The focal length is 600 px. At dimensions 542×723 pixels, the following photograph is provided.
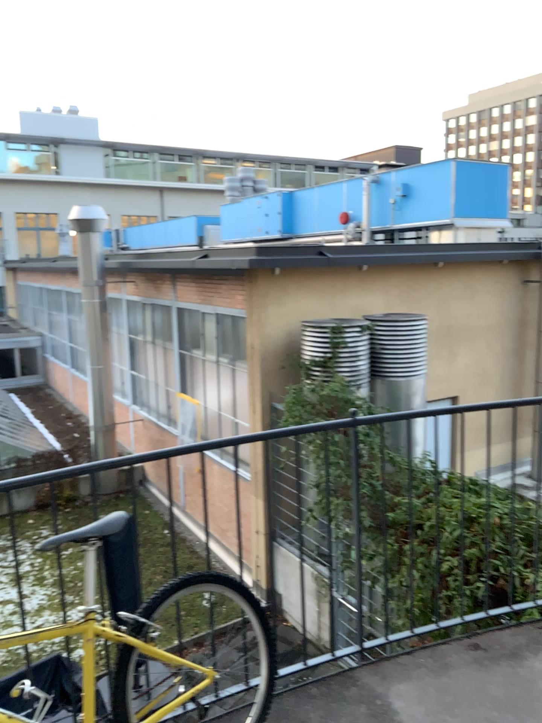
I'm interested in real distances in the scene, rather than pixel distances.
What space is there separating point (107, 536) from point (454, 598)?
5.23ft

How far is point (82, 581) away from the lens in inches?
73.0

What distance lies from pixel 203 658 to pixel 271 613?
1.05ft

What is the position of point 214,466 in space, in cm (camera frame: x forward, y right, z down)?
(214, -20, 40)

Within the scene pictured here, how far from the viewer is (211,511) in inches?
86.0

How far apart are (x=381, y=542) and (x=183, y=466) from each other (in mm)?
939

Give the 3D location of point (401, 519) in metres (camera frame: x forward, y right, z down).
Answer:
(2.52, 0.55, 0.69)

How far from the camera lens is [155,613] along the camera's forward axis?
2043mm

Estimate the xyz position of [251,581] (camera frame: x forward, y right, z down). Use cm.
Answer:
(225, -7, 85)

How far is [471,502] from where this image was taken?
8.63 feet

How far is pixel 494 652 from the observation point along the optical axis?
2508 mm

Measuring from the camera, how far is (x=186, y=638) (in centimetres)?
210

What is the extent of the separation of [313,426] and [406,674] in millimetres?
1061

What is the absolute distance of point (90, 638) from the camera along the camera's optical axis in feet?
5.84

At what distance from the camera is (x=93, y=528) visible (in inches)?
75.0

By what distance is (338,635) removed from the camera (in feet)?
8.09
